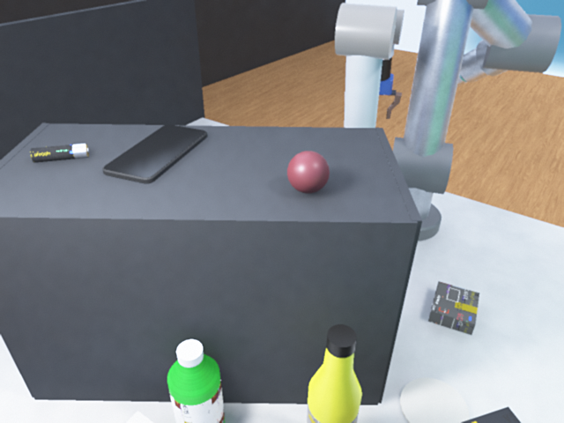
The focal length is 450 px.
which farther the battery at (x=59, y=152) or the ball at (x=307, y=172): the battery
nearer to lens (the bottle at (x=336, y=381) / point (x=363, y=391)): the bottle at (x=336, y=381)
range delta point (x=430, y=344) minus point (x=261, y=389): 0.110 m
distance to point (x=144, y=83) minus distance to point (x=251, y=174): 0.728 m
point (x=318, y=401) distance from lens: 0.496 m
distance the battery at (x=59, y=152) to the ball at (x=307, y=172): 0.319 m
point (x=397, y=138) depth estimate: 0.927 m
